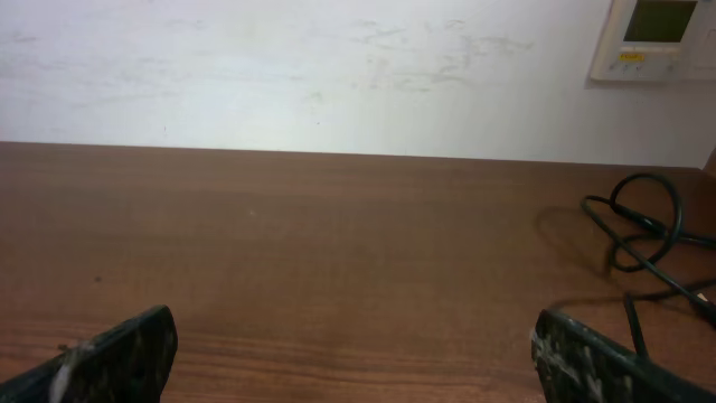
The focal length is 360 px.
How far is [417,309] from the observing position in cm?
32.7

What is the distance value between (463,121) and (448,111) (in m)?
0.032

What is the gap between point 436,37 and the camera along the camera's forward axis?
530 millimetres

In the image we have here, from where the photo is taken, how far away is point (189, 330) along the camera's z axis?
0.300 metres

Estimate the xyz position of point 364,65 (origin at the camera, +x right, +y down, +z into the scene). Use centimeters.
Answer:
(1.4, -20.5, 55.4)

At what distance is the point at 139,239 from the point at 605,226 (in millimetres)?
555

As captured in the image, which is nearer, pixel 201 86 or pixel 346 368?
pixel 346 368

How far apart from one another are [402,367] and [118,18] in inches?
24.10

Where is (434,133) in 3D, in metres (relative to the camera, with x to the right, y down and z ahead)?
(0.132, -0.110, 0.603)

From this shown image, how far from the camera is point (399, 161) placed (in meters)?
0.606

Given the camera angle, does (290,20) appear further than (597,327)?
Yes

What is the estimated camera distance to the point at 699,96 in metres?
0.557

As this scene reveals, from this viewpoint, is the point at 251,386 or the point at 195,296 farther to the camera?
the point at 195,296

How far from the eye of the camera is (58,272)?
0.357 metres

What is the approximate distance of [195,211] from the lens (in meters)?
0.460

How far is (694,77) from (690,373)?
47.9 centimetres

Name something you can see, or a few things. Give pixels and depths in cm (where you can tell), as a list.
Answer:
- wall panel [656,40]: 51.0 cm
- cables [643,227]

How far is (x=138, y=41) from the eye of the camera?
549 mm
